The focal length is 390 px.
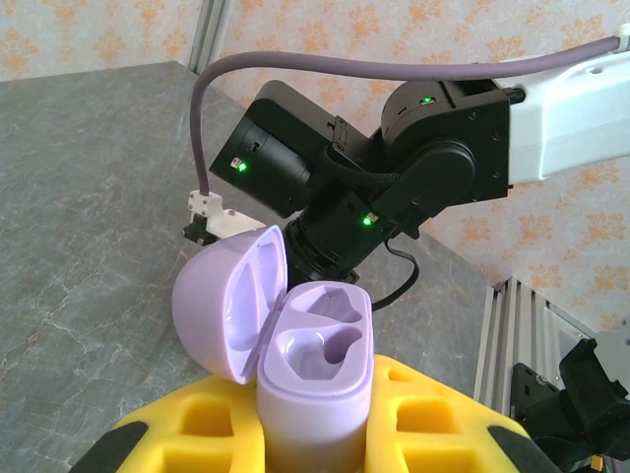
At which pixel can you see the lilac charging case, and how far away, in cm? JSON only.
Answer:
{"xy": [315, 395], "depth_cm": 5.9}

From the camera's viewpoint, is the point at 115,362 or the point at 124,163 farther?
the point at 124,163

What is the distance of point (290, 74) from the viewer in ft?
2.365

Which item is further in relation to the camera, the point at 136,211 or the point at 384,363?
the point at 136,211

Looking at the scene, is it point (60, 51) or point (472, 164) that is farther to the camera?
point (60, 51)

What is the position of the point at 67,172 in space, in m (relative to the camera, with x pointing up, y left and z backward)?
(0.072, 0.272, -0.430)

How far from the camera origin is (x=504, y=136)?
0.196 metres

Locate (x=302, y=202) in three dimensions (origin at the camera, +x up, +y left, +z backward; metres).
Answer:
(0.022, 0.005, -0.244)

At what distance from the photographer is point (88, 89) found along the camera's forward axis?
55.7cm

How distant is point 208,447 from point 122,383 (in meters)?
0.292

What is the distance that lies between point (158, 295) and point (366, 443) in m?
0.349

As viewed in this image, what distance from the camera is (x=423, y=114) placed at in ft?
0.650

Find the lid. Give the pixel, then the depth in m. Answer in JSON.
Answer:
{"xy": [228, 296], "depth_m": 0.064}

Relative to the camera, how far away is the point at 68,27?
1.732ft

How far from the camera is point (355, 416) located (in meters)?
0.061

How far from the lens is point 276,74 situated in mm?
734

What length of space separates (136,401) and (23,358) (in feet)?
0.290

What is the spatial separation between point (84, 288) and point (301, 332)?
0.337 meters

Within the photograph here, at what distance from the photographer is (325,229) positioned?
0.841 ft
